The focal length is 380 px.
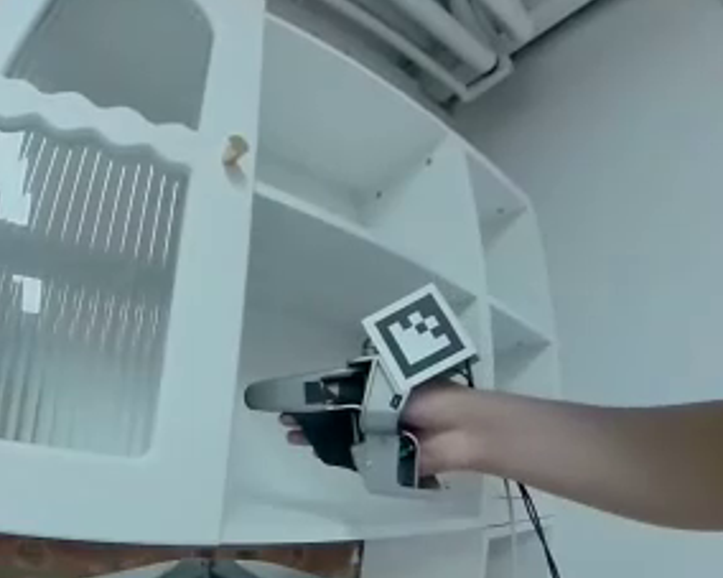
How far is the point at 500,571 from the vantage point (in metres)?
0.668

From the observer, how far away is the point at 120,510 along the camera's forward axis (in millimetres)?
182

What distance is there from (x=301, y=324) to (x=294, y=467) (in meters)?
0.237

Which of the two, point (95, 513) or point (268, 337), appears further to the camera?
point (268, 337)

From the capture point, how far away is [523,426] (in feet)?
0.993

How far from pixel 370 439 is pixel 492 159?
1.388m

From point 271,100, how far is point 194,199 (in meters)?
0.404

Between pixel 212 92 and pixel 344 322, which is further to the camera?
pixel 344 322

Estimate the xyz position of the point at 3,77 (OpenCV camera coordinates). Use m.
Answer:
(-0.262, -0.197, 0.214)

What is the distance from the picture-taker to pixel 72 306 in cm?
20.8

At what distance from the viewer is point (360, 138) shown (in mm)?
726

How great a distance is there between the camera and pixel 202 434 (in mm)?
238

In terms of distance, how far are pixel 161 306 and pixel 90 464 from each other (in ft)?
0.409

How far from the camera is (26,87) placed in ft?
0.739

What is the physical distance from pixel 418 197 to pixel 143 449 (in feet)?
2.171

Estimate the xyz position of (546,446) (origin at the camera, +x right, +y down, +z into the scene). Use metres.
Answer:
(0.149, 0.113, 0.294)

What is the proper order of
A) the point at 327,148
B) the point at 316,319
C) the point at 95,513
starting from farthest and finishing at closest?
the point at 327,148 → the point at 316,319 → the point at 95,513

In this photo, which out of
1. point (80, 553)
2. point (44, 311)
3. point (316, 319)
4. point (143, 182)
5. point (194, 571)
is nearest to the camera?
point (194, 571)

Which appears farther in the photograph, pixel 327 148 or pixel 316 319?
pixel 327 148

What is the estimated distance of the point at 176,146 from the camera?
0.302 meters

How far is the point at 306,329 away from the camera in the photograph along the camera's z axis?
65.4 centimetres

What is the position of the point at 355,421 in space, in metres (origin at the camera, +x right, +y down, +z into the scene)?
(-0.001, 0.111, 0.324)

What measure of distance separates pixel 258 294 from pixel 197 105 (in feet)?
0.988
